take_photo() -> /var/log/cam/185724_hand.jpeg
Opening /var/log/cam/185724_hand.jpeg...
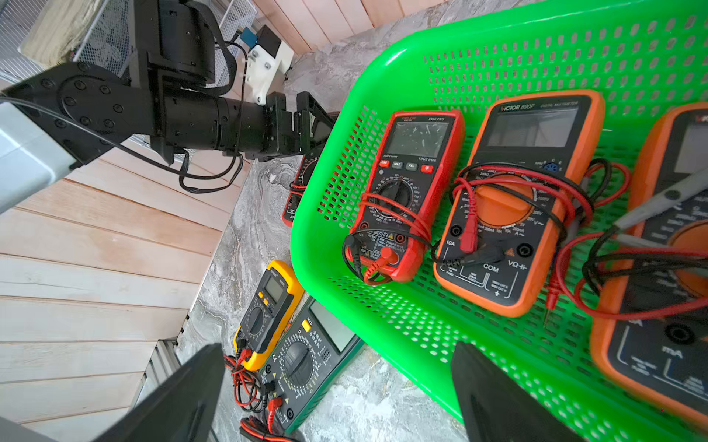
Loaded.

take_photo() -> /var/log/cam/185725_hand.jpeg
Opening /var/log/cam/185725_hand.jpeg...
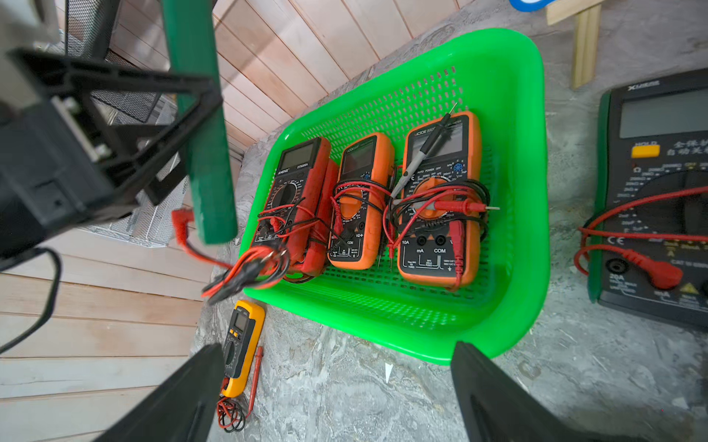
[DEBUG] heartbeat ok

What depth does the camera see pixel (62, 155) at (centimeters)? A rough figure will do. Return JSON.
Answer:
{"value_cm": 11}
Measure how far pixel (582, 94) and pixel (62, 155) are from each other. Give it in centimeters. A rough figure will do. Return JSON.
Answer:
{"value_cm": 39}
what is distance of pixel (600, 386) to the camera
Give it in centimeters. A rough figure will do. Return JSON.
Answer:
{"value_cm": 18}
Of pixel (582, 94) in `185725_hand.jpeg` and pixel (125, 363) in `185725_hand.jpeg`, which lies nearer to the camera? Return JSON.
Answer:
{"value": "pixel (582, 94) in `185725_hand.jpeg`"}
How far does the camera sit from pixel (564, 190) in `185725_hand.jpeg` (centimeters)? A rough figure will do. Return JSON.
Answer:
{"value_cm": 23}
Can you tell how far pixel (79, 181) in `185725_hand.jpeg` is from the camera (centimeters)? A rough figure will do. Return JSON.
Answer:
{"value_cm": 11}
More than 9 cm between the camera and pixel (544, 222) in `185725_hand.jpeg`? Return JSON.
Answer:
{"value": true}
